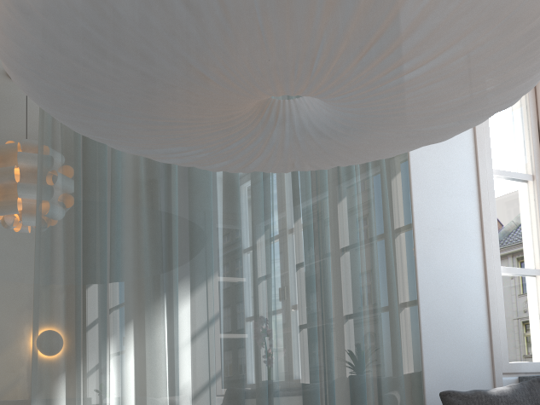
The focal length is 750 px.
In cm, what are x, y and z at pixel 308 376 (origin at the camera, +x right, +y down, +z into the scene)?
(17, 75, 319)

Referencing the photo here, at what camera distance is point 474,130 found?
404cm

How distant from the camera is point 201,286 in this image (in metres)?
3.06

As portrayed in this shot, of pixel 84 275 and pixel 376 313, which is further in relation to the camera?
pixel 376 313

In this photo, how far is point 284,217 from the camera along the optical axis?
3.34 m

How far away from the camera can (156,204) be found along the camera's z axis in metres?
3.06

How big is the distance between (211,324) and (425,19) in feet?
5.77

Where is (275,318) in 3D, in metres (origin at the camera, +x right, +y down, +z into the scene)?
(0.02, 0.49, 3.19)

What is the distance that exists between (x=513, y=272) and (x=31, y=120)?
2515 mm

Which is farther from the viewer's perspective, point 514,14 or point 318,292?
point 318,292

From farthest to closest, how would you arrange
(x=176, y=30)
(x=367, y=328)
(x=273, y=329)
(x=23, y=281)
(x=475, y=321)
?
(x=475, y=321)
(x=367, y=328)
(x=273, y=329)
(x=23, y=281)
(x=176, y=30)

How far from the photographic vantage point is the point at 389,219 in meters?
3.62

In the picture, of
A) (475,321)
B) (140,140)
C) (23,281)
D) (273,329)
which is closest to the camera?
(140,140)

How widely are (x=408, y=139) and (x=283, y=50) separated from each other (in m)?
0.68

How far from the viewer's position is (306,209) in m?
3.41

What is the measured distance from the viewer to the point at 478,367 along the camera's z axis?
367 cm

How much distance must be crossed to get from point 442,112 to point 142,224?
1402 millimetres

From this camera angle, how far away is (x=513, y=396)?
3070mm

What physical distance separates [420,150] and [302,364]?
1299mm

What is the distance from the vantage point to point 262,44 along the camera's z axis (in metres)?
1.63

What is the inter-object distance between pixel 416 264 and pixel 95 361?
1.64 meters

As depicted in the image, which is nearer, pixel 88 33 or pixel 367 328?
pixel 88 33

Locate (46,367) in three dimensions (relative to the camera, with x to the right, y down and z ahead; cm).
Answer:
(-81, 59, 268)
